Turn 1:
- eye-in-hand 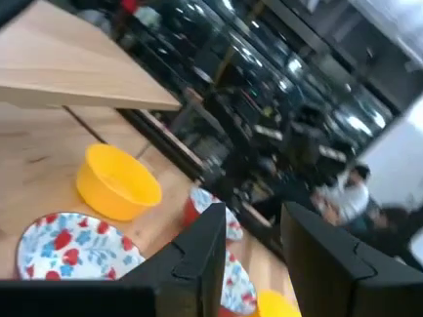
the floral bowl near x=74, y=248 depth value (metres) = 0.3
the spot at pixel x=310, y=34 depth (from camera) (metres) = 3.6
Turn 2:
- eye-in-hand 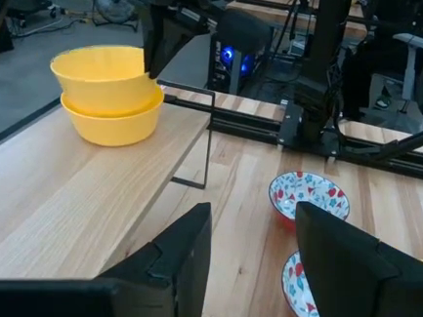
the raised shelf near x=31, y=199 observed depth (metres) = 0.3
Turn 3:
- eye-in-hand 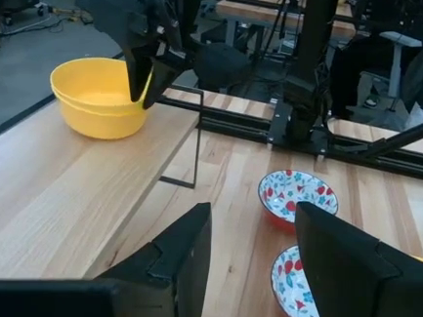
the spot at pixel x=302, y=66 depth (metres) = 0.6
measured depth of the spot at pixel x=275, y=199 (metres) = 0.5
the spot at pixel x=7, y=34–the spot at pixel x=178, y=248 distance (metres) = 4.1
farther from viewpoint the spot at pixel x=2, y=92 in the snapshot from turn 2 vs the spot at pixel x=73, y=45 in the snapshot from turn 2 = spot at pixel x=73, y=45 in the snapshot from turn 2
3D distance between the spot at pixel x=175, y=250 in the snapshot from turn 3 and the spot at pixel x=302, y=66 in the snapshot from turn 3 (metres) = 0.5
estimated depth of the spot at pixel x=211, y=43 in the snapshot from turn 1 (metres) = 3.8
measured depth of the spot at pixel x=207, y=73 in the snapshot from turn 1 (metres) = 3.9
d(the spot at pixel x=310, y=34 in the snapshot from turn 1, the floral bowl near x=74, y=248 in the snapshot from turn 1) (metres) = 3.9
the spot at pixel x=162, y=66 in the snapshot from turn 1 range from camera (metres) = 3.9
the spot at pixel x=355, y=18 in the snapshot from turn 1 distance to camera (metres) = 3.5
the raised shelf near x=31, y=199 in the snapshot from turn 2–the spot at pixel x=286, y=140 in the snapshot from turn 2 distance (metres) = 0.5
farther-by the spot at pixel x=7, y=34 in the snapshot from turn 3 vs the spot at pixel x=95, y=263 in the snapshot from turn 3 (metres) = 3.1
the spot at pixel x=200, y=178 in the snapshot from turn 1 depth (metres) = 0.7
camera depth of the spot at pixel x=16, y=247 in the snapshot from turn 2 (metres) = 0.3
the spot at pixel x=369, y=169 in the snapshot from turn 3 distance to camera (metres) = 0.6
